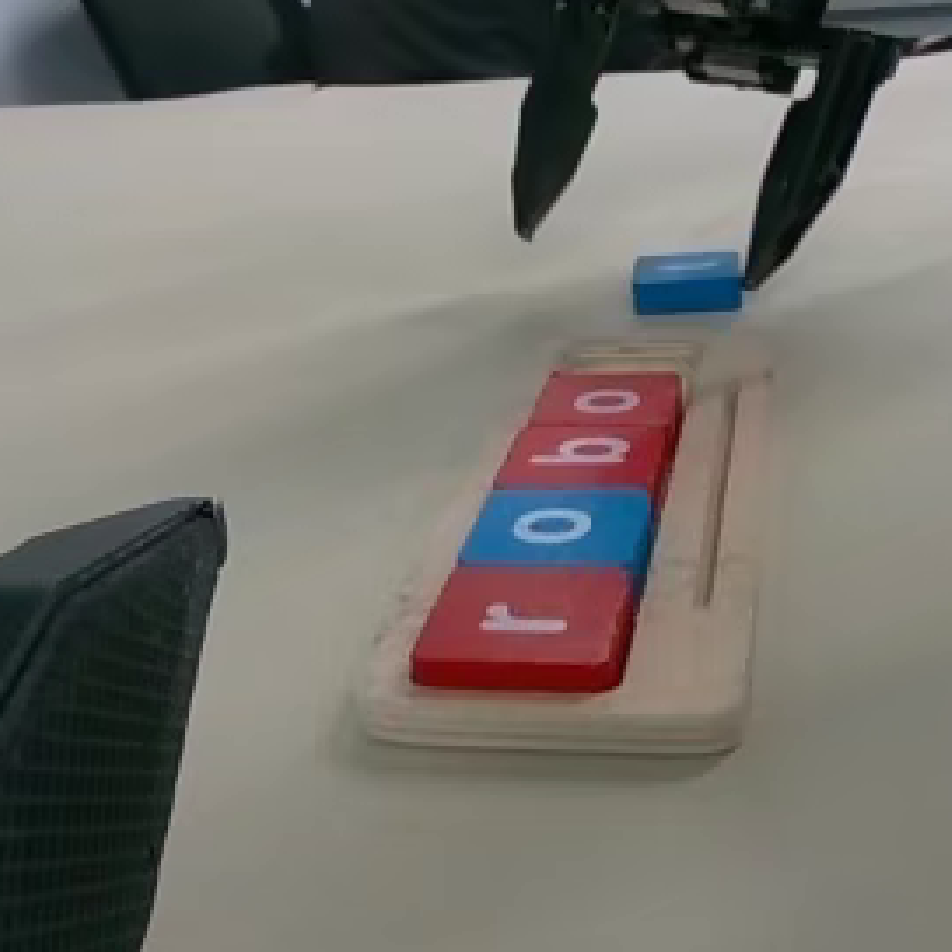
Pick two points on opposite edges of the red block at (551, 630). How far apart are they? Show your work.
Physical size ≈ 3.3 cm
Edges: (425, 630), (631, 630)
Apparent size = 631 − 425 = 206 px
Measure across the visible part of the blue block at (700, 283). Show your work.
Physical size ≈ 2.9 cm
Edges: (635, 283), (740, 283)
Apparent size = 740 − 635 = 105 px
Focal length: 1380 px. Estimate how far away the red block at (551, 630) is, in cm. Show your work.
Depth = focal length × physical size ÷ apparent size = 1380 × 3.3 ÷ 206 = 22.1 cm
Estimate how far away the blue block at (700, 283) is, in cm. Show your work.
Depth = focal length × physical size ÷ apparent size = 1380 × 2.9 ÷ 105 = 38.1 cm
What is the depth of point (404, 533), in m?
0.28
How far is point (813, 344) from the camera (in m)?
0.36
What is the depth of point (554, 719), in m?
0.20
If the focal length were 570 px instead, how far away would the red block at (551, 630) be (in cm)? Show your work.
Depth = focal length × physical size ÷ apparent size = 570 × 3.3 ÷ 206 = 9.1 cm
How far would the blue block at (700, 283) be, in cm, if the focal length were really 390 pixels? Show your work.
Depth = focal length × physical size ÷ apparent size = 390 × 2.9 ÷ 105 = 10.8 cm
